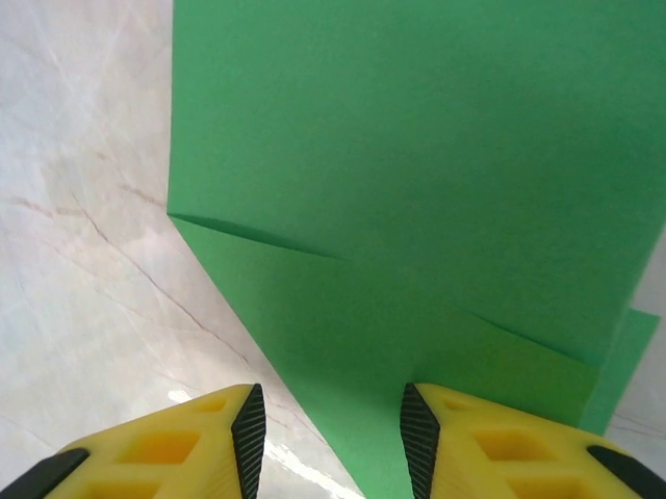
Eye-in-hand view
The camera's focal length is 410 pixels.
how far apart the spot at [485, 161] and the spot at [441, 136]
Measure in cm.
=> ~0.9 cm.
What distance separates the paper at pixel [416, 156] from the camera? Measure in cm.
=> ~8.0 cm.
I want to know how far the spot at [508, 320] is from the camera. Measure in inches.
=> ~3.2 in.
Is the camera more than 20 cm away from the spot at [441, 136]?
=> No.
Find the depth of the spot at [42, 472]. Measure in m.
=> ~0.059 m.
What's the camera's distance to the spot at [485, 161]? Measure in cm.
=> ~7.6 cm.
